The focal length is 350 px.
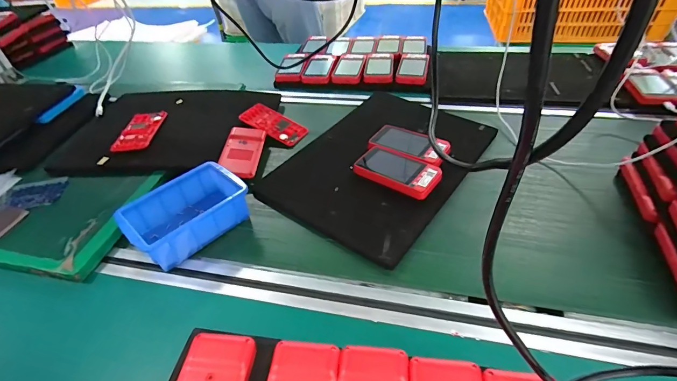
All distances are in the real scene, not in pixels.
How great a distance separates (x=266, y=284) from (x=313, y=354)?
0.12 metres

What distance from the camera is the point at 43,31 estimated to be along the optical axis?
3.488ft

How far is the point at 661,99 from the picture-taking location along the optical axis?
2.103ft

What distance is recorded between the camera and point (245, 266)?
45.4 cm

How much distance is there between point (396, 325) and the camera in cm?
36.9

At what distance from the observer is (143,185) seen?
0.54m

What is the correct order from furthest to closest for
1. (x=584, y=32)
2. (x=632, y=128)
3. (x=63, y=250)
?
(x=584, y=32)
(x=632, y=128)
(x=63, y=250)

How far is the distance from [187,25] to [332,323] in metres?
2.45

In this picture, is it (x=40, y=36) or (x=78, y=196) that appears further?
(x=40, y=36)

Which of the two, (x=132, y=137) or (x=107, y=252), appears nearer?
(x=107, y=252)

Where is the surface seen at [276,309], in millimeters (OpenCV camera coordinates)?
(-68, 131, 386)

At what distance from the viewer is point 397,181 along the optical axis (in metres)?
0.50

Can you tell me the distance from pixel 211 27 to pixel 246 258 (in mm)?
2373

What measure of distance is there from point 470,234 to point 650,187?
0.749 ft

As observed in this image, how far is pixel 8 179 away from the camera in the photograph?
565 millimetres

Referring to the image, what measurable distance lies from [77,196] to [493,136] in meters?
0.68

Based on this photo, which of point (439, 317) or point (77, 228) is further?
point (77, 228)

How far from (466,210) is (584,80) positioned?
47.3cm

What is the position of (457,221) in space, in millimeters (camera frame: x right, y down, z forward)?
(173, 46, 511)

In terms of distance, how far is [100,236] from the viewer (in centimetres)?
46.9

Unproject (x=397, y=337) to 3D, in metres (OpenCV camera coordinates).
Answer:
(0.061, 0.153, 0.366)

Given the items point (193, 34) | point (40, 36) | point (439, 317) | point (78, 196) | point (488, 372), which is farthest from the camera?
point (193, 34)

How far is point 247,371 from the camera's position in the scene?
325mm
